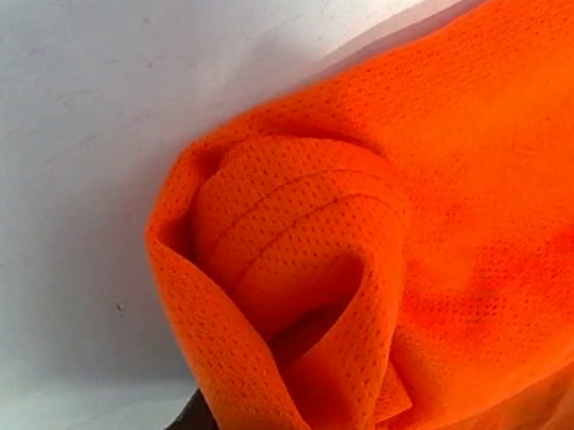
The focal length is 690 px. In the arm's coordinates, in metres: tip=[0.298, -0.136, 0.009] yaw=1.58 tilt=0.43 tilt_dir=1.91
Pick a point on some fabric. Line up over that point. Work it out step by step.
Fabric: at (483, 258)
Going straight down, the gripper lands at: (250, 381)
Error right in the picture ≈ 0.051 m
Error up in the picture ≈ 0.023 m
Picture right, in the arm's axes = (cos(yaw), sin(yaw)) = (cos(1.58), sin(1.58)) = (-0.009, 1.000)
Picture up, in the arm's axes = (-sin(yaw), cos(yaw)) = (-1.000, -0.009)
Move = error right × picture right + error up × picture up = 0.051 × (-0.009, 1.000) + 0.023 × (-1.000, -0.009) = (-0.023, 0.051) m
New position = tip + move = (0.298, -0.136) + (-0.023, 0.051) = (0.275, -0.085) m
Distance to move = √((-0.023)² + 0.051²) = 0.056 m
Already lined up (within 0.02 m)? 0.056 ≥ 0.02, so no
